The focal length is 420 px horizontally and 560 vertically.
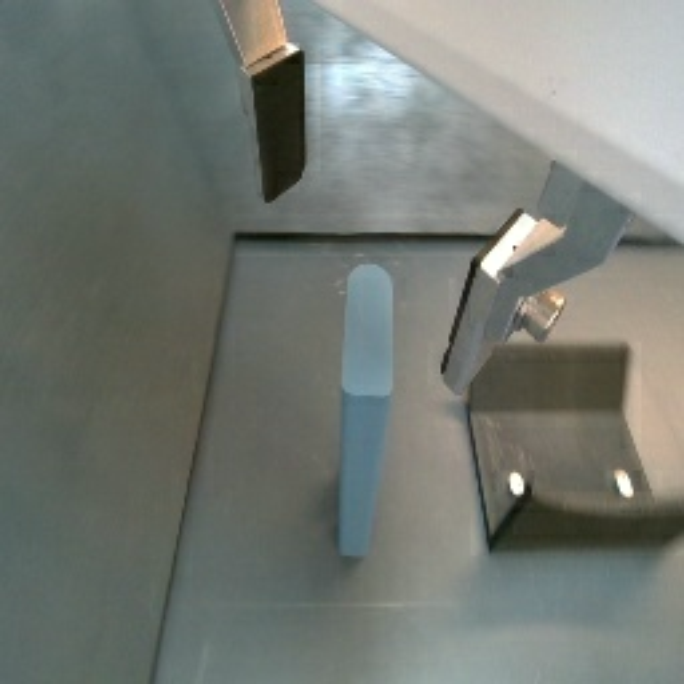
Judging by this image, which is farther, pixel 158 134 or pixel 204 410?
pixel 158 134

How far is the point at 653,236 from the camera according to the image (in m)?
0.41

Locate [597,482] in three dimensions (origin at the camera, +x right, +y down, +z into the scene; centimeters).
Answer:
(18.6, 7.3, 29.3)

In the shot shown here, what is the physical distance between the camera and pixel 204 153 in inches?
15.75

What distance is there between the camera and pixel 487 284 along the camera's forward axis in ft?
0.33

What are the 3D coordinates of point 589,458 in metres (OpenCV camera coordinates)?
(0.185, 0.062, 0.301)

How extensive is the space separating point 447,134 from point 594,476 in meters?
0.26

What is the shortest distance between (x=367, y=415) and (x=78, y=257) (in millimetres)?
224

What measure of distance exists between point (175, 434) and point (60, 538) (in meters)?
0.09

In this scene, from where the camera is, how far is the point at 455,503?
11.56 inches

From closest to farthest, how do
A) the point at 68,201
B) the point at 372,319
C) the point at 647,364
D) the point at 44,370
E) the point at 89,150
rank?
the point at 372,319 < the point at 44,370 < the point at 68,201 < the point at 89,150 < the point at 647,364

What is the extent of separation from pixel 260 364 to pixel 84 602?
171 mm

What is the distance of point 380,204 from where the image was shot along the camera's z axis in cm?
40.4

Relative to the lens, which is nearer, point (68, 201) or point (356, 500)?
point (356, 500)

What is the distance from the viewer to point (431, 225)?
1.330 feet

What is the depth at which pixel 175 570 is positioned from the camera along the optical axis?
27.3 cm

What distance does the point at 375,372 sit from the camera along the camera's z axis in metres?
0.16

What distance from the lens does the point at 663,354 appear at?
13.90 inches

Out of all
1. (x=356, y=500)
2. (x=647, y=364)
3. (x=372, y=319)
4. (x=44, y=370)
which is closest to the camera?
(x=372, y=319)

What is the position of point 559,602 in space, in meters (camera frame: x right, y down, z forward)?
(0.144, 0.123, 0.264)

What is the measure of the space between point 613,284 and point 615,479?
6.50 inches

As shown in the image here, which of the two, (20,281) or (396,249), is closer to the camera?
(20,281)

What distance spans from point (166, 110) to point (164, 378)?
200 mm
